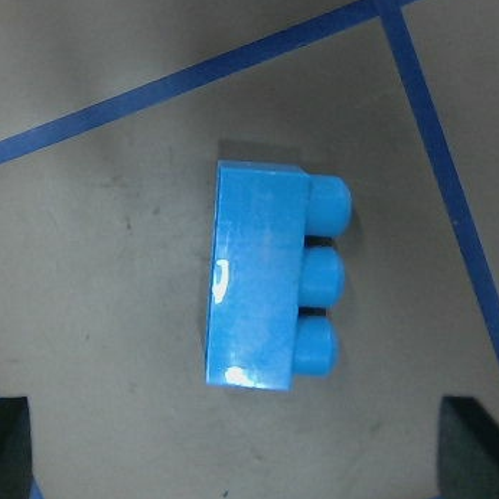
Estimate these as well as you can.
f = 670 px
Input: Is the target, the block at 264,339, left or right of where the fingers are?
Output: right
Input: Approach-axis distance from fingertips to the block at 264,339, please. A rough figure will do.
Output: about 12cm
